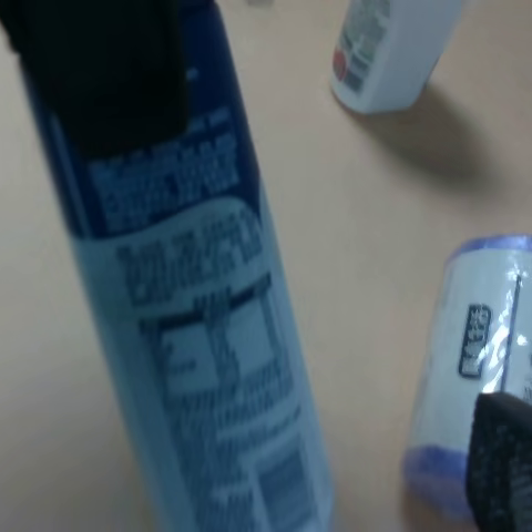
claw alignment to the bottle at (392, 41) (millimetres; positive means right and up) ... +118, +45
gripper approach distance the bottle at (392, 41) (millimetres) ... 274
